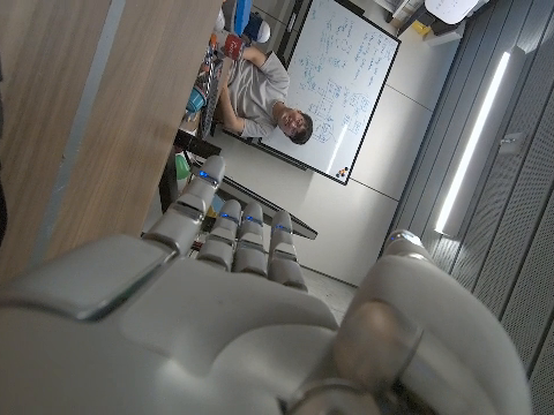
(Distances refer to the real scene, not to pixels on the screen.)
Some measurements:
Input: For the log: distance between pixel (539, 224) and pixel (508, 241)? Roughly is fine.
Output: about 16 cm
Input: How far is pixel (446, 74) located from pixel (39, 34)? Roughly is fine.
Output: about 277 cm
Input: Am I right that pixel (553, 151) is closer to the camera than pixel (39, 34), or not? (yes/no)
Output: no
